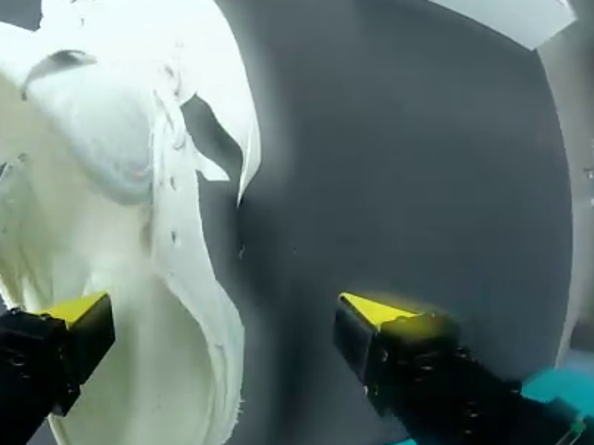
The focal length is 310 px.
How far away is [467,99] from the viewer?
9.23 inches

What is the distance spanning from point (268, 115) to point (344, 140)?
2.06 inches

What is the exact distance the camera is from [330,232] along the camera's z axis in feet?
0.642

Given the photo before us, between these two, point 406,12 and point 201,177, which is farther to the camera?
point 406,12

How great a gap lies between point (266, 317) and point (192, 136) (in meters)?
0.120

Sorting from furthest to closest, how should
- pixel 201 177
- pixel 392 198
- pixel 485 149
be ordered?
1. pixel 485 149
2. pixel 392 198
3. pixel 201 177

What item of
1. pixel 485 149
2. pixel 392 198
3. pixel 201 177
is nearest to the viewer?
pixel 201 177

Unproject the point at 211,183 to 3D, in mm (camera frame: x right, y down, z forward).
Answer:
(-51, -23, 179)

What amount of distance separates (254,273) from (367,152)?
0.108 m

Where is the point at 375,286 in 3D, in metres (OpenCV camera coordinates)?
(0.053, 0.043, 0.202)

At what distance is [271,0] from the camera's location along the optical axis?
195mm

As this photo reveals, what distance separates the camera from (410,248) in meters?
0.210

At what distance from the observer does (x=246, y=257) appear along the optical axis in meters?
0.183

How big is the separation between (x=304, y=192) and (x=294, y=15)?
136 mm

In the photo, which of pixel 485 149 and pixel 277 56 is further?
pixel 485 149

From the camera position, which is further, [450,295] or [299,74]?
[450,295]

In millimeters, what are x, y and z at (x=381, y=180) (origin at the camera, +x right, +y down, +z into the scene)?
(58, -27, 206)

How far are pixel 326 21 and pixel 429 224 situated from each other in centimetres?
17.0

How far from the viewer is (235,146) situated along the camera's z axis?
183 millimetres

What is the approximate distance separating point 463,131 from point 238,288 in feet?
0.706

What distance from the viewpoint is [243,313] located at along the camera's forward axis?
18.1 centimetres

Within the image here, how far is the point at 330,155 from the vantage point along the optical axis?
198 millimetres

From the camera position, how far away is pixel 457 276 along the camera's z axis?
220 mm
